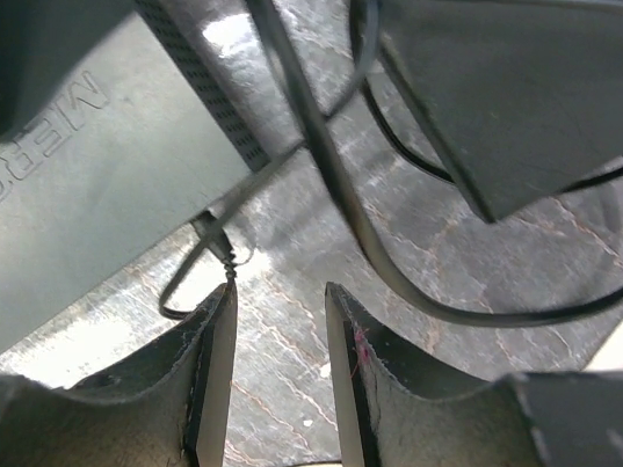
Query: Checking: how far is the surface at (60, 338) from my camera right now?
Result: around 0.199 metres
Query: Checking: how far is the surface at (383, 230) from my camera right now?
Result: around 0.163 metres
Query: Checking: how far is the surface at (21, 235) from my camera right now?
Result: around 0.155 metres
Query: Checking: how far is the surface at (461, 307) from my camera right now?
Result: around 0.169 metres
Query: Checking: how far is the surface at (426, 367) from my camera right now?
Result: around 0.084 metres
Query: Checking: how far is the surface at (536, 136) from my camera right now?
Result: around 0.111 metres
